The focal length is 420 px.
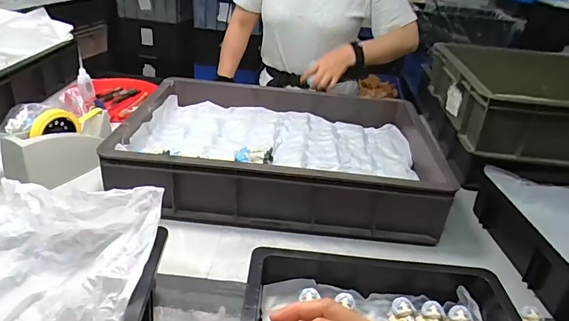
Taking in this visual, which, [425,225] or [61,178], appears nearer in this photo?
[425,225]

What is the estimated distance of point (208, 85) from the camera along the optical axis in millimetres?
908

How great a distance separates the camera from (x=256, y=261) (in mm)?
492

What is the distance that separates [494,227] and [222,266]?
40.8 cm

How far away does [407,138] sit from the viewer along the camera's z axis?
0.798 metres

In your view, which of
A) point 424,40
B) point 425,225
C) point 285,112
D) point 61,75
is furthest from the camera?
point 424,40

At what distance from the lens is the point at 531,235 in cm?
54.2

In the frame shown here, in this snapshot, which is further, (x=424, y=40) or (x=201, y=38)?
(x=201, y=38)

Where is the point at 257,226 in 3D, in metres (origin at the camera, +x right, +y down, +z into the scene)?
(-0.043, 0.107, 0.676)

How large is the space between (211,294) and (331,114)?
0.483 m

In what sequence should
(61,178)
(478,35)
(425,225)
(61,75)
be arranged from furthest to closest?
(478,35)
(61,75)
(61,178)
(425,225)

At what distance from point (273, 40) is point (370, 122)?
348 mm

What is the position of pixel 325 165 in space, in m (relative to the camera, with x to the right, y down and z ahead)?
(0.072, 0.009, 0.736)

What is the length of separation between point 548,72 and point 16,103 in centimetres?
111.7

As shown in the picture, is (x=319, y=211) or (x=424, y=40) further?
(x=424, y=40)

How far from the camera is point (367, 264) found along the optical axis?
1.716 feet

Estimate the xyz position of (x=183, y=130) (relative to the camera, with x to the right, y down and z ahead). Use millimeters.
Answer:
(-199, -58, 818)

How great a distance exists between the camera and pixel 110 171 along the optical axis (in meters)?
0.641

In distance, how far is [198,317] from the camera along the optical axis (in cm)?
51.8

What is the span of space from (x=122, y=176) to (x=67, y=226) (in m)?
0.181

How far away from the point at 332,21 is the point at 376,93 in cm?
86.0

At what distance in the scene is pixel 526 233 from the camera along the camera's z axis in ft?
1.808

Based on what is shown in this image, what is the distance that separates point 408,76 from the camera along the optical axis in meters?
1.649
